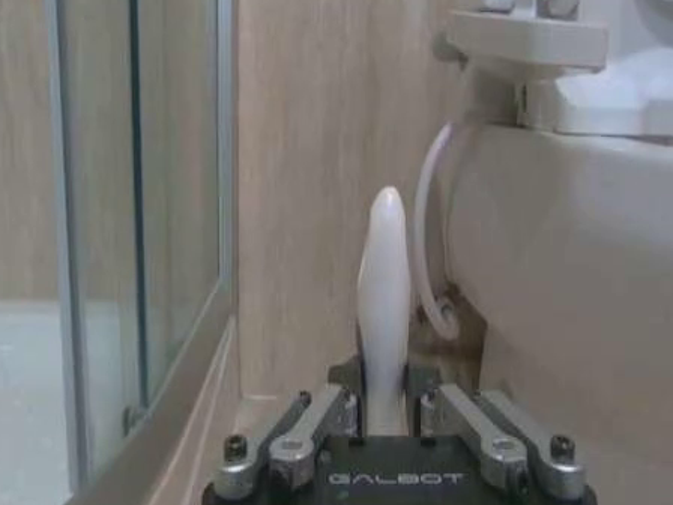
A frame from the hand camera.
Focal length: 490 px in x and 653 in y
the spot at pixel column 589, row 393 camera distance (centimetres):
44.9
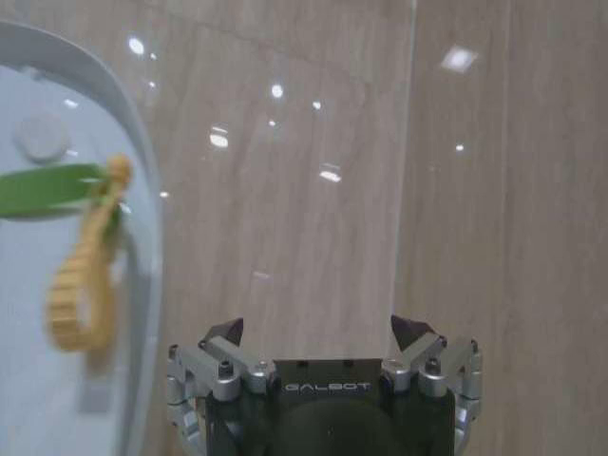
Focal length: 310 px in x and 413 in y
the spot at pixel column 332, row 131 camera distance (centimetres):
59.3
